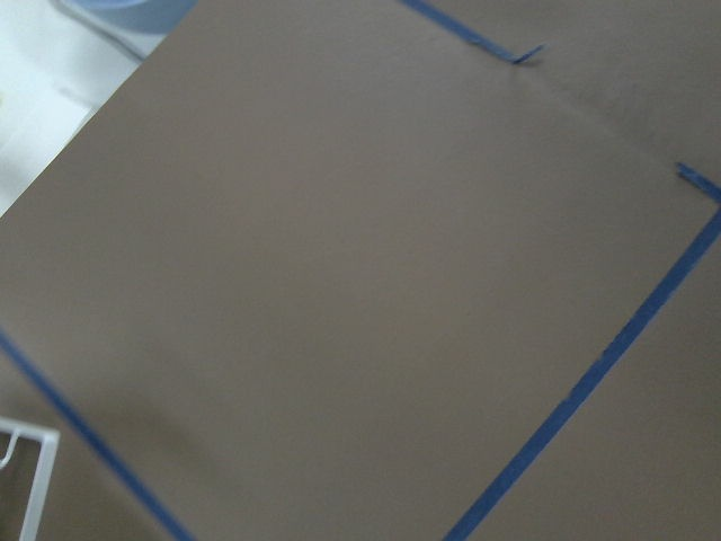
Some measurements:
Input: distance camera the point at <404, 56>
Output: 0.380 m
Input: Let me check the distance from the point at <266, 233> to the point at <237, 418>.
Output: 0.126 m
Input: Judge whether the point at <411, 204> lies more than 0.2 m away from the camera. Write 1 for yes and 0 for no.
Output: 1
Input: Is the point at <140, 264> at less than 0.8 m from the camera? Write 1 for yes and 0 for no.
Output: 1
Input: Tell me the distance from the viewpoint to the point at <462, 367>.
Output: 0.332 m
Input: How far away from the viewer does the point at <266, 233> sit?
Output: 0.368 m
